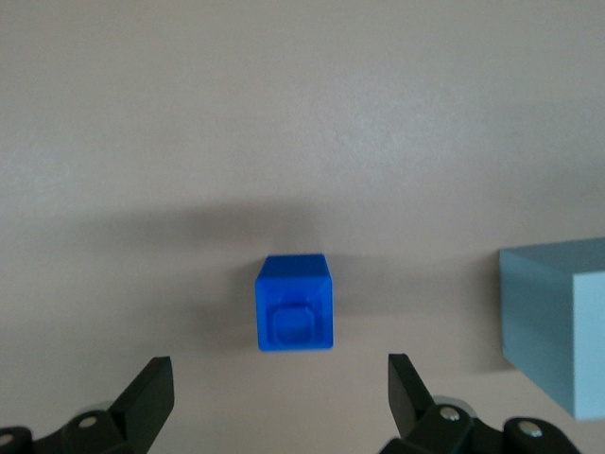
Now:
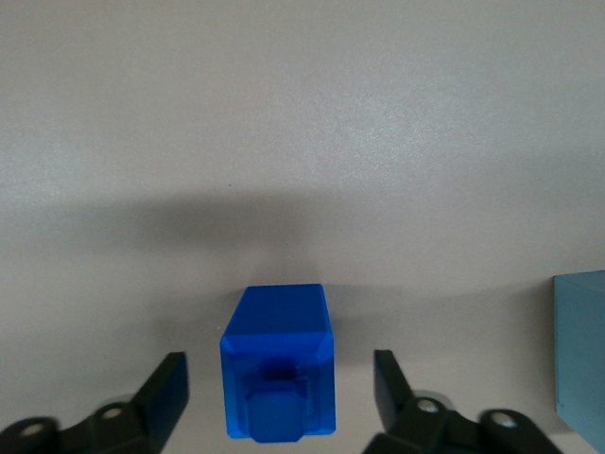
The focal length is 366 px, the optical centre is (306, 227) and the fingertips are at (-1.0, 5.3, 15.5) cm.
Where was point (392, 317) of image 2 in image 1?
[377, 279]
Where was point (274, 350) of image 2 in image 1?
[291, 288]
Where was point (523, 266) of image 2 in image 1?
[475, 240]
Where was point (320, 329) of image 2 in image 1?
[323, 274]
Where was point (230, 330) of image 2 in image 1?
[261, 276]
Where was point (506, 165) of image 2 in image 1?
[461, 165]
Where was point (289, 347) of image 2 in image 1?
[302, 285]
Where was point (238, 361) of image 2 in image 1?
[267, 296]
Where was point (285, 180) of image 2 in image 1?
[297, 175]
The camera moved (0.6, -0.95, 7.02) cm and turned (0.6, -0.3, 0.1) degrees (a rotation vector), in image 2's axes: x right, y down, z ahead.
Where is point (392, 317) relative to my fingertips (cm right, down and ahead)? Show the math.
Match in image 1: (377, 279)
Lens distortion: small
With the camera's turn undone = (377, 279) rotated by (-0.6, 0.3, -0.1) degrees = (379, 283)
Shift in y = 283 - 317 = -34 px
Pixels from centre = 283 - 227 = 56 px
Depth = (focal length × move down - pixels from centre × move ahead) / shift = (366 × (-0.95) - 56 × 7.02) / (-34) = (-347.7 - 393.12) / (-34) = -740.82 / (-34) = 21.8 cm
Right of the camera = (x - centre x) × depth / focal length = (392 - 306) × 21.8 / 366 = 5.1 cm
Down from the camera = (y - centre y) × depth / focal length = (317 - 227) × 21.8 / 366 = 5.4 cm
Offset = (right, down, depth) - fingertips = (5.1, 5.4, 21.8) - (-1.0, 5.3, 15.5) = (6.1, 0.1, 6.3) cm
Between the fingers? no
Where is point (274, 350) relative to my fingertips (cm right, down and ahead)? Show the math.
Match in image 1: (291, 288)
Lens distortion: small
With the camera's turn undone = (291, 288) rotated by (-0.6, 0.3, -0.1) degrees = (293, 292)
Shift in y = 292 - 350 = -58 px
Pixels from centre = 292 - 227 = 65 px
Depth = (focal length × move down - pixels from centre × move ahead) / shift = (366 × (-0.95) - 65 × 7.02) / (-58) = (-347.7 - 456.3) / (-58) = -804 / (-58) = 13.9 cm
Right of the camera = (x - centre x) × depth / focal length = (274 - 306) × 13.9 / 366 = -1.2 cm
Down from the camera = (y - centre y) × depth / focal length = (350 - 227) × 13.9 / 366 = 4.7 cm
Offset = (right, down, depth) - fingertips = (-1.2, 4.7, 13.9) - (-1.0, 5.3, 15.5) = (-0.2, -0.6, -1.6) cm
Between the fingers? yes
